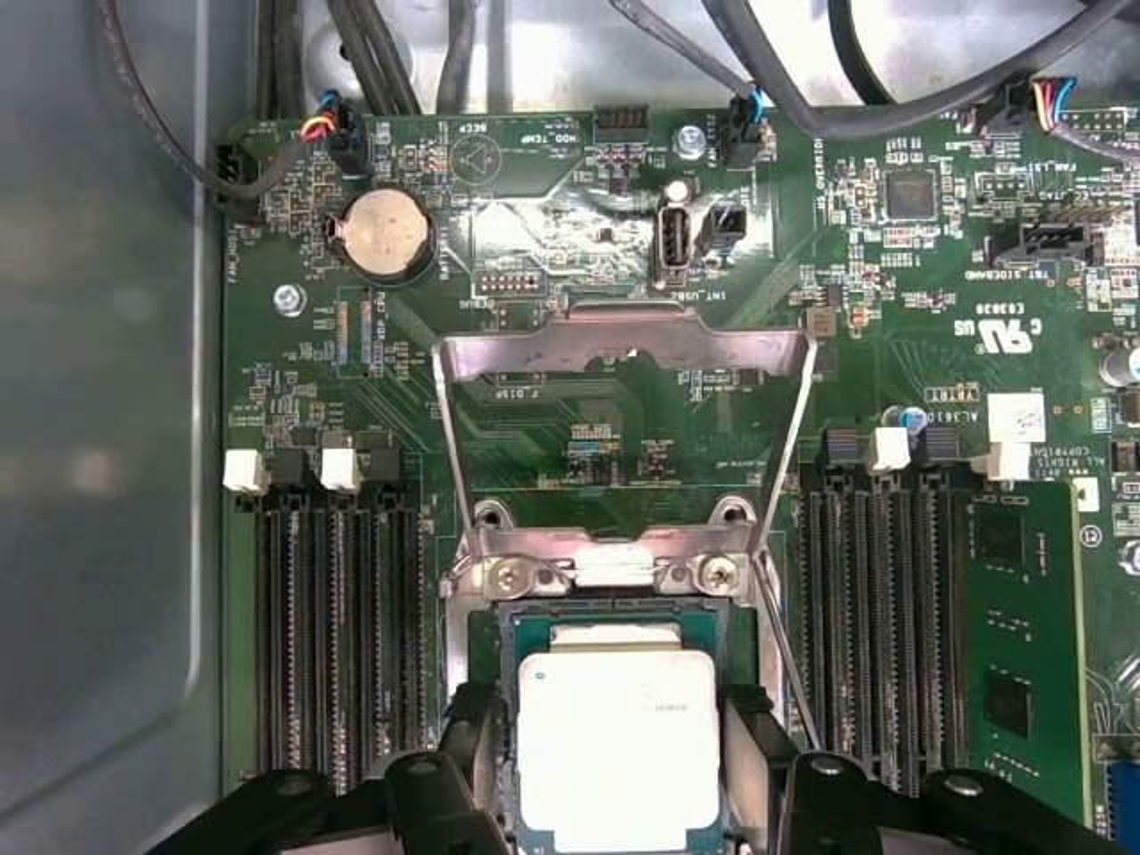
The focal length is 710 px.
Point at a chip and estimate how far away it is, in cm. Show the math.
Pixel: (912, 200)
Endpoints: (886, 195), (934, 195)
Size in pixels = 934 − 886 = 48 px
Physical size ≈ 1.1 cm
Distance from the camera = focal length × physical size ÷ size in pixels = 710 × 1.1 ÷ 48 = 16.3 cm
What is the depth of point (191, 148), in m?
0.156
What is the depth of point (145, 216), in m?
0.140
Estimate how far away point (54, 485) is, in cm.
11.5
